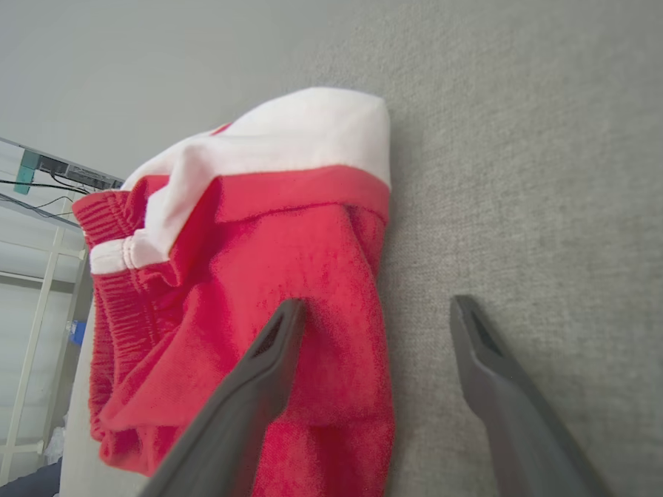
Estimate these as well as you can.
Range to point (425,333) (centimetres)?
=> 8.9
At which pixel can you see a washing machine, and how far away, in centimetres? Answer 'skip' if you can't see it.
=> skip
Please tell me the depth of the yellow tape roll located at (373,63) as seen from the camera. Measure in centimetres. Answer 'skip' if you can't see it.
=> skip
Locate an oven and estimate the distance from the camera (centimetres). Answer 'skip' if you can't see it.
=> skip
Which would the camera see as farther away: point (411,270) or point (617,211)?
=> point (411,270)
